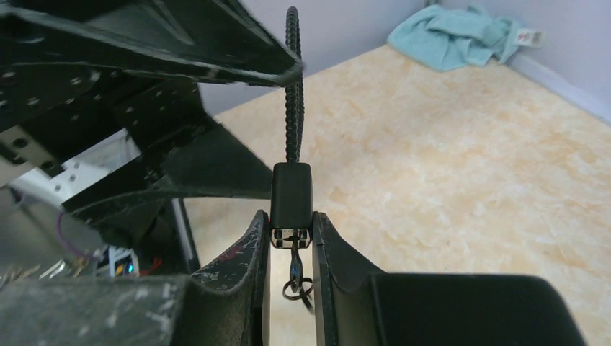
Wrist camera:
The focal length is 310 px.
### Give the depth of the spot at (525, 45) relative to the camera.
62.8 centimeters

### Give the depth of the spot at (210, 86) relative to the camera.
68.5 centimeters

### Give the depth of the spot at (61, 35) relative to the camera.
9.1 centimeters

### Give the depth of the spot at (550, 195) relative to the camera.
46.1 centimeters

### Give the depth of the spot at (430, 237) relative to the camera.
44.9 centimeters

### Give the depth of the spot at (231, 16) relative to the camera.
11.1 centimeters

